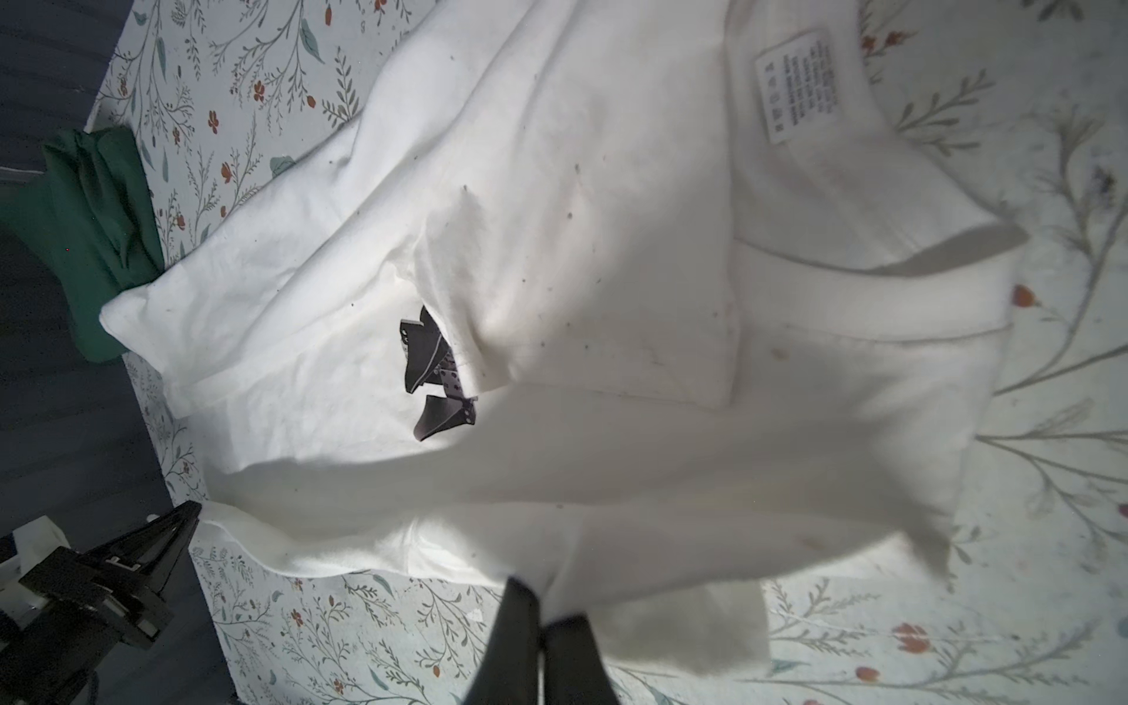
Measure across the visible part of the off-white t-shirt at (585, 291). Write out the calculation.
Actual size: about 44.0 cm
Endpoints: (243, 205), (989, 394)
Apparent size = sqrt((989 - 243)^2 + (394 - 205)^2) = 770 px
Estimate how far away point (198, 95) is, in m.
0.340
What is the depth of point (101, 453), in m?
0.546
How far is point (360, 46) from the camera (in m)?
0.244
